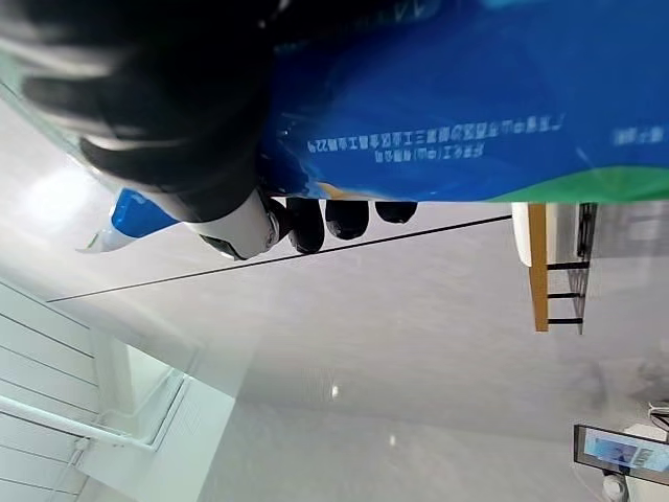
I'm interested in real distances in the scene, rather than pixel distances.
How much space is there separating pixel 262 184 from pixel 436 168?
0.149 feet

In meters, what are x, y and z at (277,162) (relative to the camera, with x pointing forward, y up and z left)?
(0.084, 0.026, 0.010)

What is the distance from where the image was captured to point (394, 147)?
0.071 meters

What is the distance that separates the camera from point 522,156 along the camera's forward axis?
0.208 feet

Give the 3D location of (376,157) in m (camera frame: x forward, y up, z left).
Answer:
(0.073, 0.024, -0.013)

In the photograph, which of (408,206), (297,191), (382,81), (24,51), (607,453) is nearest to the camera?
(24,51)

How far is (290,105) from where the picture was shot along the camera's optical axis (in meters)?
0.072

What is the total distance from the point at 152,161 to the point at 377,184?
4.8 centimetres

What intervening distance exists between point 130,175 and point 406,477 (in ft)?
4.926

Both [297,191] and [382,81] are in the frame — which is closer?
[382,81]

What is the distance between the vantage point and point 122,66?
0.143 feet

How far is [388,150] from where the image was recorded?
0.234 feet

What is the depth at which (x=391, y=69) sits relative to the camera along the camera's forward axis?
6.1 cm

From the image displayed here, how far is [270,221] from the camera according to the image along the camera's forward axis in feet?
0.335

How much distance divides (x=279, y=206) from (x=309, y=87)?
0.050 m

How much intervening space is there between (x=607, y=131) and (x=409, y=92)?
3.4cm

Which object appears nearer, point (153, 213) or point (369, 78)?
point (369, 78)

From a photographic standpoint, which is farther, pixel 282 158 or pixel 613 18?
pixel 282 158

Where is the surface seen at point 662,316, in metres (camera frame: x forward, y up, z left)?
(0.456, -0.070, -0.482)

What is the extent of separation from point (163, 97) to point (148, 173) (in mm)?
16

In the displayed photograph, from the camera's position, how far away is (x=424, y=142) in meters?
0.068

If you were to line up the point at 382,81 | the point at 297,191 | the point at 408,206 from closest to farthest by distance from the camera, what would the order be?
the point at 382,81 < the point at 297,191 < the point at 408,206

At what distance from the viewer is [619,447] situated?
2.375ft
